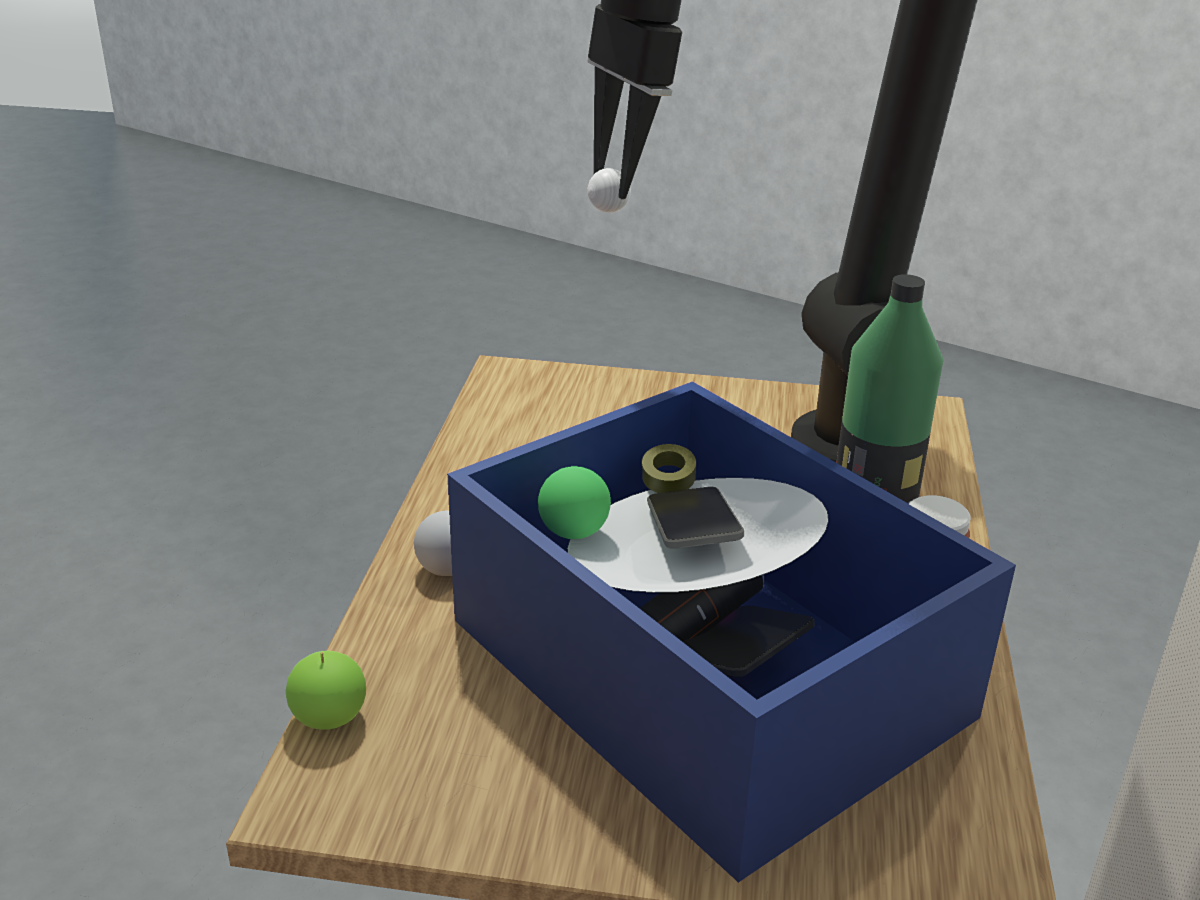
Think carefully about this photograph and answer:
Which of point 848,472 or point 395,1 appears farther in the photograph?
point 395,1

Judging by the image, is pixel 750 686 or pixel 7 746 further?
pixel 7 746

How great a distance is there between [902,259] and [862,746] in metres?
0.573

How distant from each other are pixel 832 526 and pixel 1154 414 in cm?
268.2

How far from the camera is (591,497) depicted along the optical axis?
1.142 m

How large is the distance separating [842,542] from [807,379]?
251.6 centimetres

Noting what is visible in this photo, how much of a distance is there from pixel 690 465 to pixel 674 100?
9.890 ft

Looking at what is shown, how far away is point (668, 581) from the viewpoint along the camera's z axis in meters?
1.100

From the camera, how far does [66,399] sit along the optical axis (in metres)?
3.482

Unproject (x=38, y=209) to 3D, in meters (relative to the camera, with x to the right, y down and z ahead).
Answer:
(-2.069, -0.886, 4.694)

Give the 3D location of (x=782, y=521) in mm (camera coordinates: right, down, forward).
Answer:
(167, 65, 1165)

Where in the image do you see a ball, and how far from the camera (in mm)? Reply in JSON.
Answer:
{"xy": [574, 502], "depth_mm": 1137}

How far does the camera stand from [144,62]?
17.448 ft

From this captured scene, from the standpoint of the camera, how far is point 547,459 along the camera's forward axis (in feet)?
3.982

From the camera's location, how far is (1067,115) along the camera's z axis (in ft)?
11.197

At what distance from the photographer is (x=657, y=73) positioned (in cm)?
116.3

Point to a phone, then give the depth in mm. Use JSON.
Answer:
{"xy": [694, 517], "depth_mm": 1149}

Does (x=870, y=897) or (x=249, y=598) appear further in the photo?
(x=249, y=598)

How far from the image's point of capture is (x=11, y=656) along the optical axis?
257.6cm
